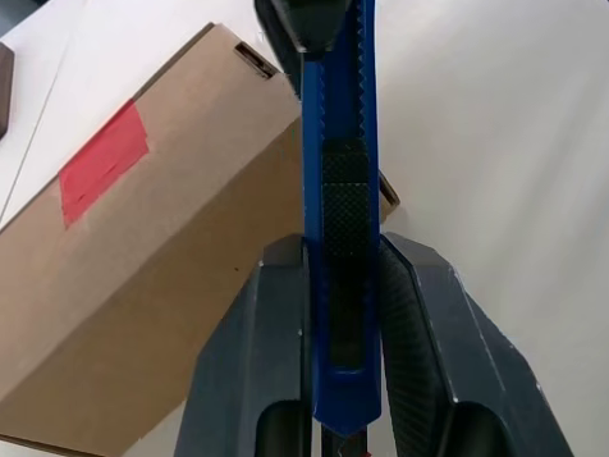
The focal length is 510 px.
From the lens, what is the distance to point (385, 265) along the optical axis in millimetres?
88

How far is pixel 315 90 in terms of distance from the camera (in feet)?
0.31

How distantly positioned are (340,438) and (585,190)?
13.4 centimetres

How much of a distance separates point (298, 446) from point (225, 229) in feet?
0.31

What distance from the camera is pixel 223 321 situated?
71mm

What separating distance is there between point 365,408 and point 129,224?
10.0 centimetres

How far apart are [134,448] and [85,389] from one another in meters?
0.05

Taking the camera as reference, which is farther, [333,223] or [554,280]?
[554,280]

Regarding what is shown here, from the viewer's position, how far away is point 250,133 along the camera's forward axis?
14.7 centimetres

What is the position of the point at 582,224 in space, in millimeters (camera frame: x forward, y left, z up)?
(171, -95, 1)

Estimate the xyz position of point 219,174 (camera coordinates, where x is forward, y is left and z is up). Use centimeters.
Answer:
(14.6, 2.5, 1.6)

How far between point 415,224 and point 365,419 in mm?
117

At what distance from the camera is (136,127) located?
0.20 m

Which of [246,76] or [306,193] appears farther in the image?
[246,76]

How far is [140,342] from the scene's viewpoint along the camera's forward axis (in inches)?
6.48

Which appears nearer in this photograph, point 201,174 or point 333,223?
point 333,223

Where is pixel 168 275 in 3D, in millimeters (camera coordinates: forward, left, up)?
(152, 41, -14)

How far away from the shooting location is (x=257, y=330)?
0.07 meters

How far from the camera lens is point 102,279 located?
154 mm

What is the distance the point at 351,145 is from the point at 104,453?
17.1 cm

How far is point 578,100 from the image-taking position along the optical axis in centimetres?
19.9
